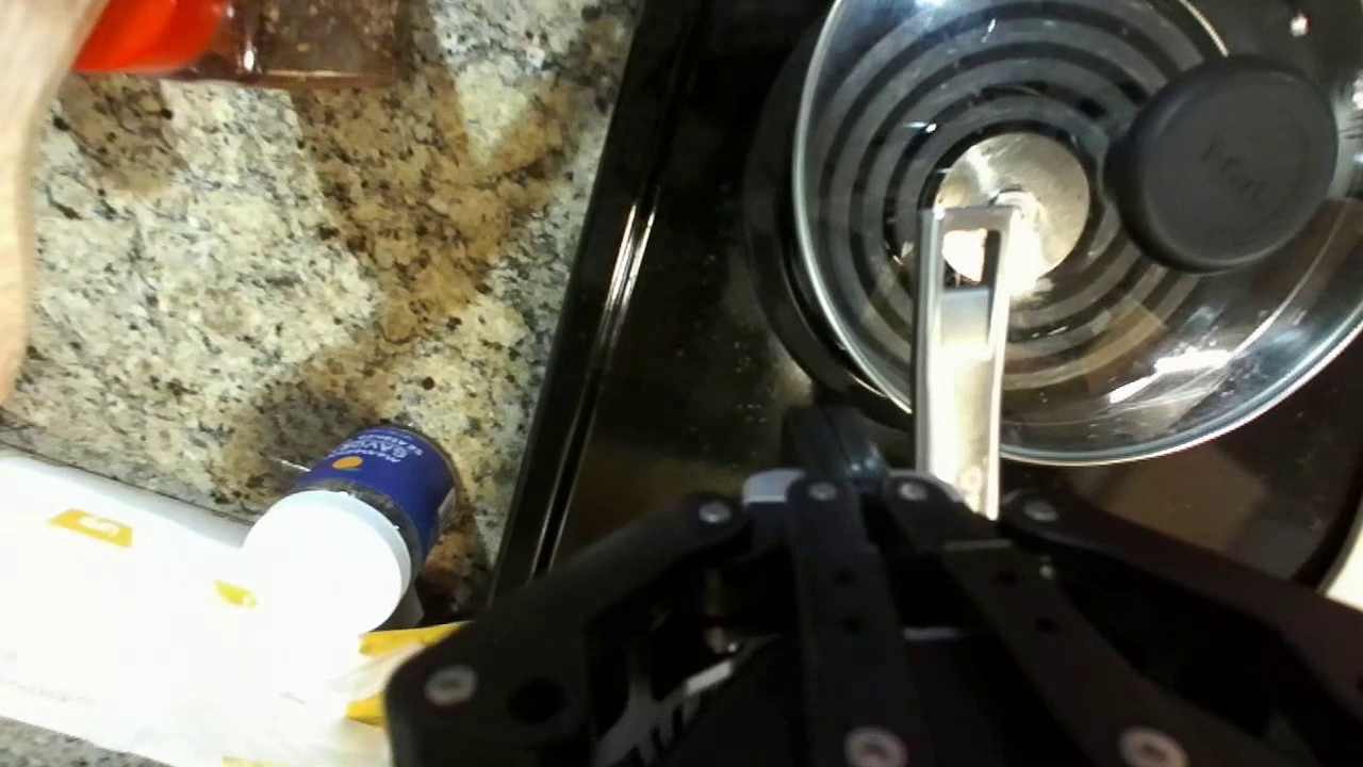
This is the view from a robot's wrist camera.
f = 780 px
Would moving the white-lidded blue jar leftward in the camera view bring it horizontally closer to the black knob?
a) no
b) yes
a) no

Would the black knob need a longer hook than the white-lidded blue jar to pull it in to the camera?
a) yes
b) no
b) no

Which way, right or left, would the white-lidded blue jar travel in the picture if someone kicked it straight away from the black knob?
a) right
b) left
b) left

